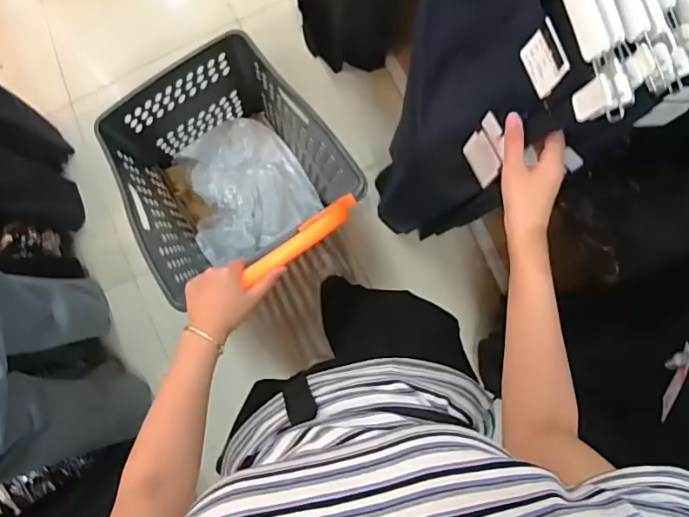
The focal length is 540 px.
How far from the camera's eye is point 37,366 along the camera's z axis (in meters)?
1.152

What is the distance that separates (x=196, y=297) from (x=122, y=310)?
1.011 meters

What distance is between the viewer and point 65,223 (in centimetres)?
139.2

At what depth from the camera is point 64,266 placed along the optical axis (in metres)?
1.347

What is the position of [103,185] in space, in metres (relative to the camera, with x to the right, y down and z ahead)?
(-0.725, -0.205, 1.494)

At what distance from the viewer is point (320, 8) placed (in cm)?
124.0

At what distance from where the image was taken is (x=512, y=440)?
0.446 m

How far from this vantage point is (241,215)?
4.483 feet

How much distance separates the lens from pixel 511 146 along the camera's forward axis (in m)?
0.498

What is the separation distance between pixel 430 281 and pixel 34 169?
113.4 cm

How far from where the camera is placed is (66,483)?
1065 mm

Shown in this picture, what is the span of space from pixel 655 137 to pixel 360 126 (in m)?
0.856

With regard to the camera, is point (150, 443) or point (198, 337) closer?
point (150, 443)

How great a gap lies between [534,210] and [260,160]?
3.294ft

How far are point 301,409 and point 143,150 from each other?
91.3 centimetres

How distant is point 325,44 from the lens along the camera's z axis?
146.3cm

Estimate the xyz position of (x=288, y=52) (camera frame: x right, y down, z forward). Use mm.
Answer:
(-170, -636, 1567)

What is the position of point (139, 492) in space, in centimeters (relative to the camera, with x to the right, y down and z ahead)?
(-17.4, 21.9, 42.6)

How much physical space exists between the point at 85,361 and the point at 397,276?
91.2 centimetres
